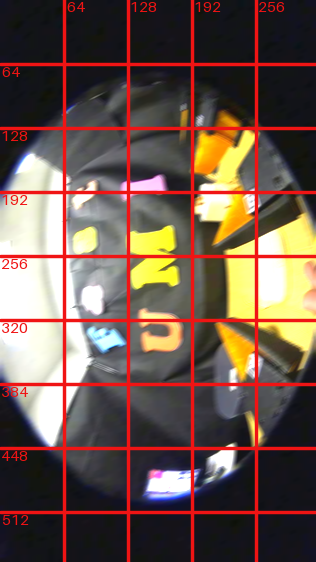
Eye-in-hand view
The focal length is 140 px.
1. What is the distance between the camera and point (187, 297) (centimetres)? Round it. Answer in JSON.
{"value_cm": 73}
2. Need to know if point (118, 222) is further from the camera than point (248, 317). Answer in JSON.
{"value": true}
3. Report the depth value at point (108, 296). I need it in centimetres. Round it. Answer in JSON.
{"value_cm": 83}
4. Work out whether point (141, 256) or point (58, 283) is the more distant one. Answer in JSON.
{"value": "point (58, 283)"}
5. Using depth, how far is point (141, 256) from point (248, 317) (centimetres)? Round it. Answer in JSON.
{"value_cm": 65}
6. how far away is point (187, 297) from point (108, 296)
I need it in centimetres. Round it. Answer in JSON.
{"value_cm": 55}
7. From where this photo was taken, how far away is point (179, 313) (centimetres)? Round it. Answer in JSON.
{"value_cm": 75}
